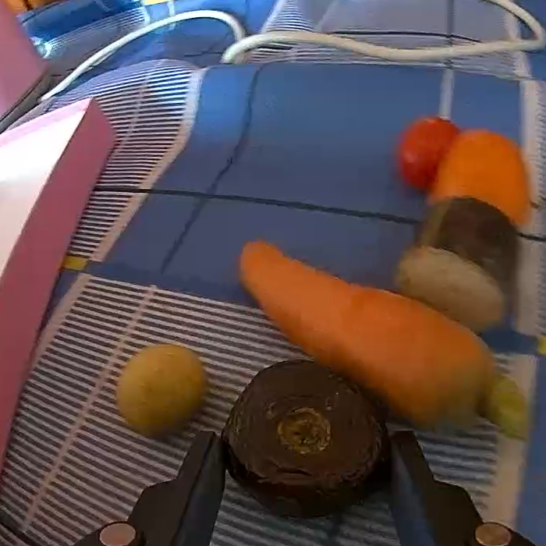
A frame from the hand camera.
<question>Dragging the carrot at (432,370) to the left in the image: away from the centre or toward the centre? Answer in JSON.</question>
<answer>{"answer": "toward the centre"}</answer>
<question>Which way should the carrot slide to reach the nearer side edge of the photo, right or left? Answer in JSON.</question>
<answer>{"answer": "right"}</answer>
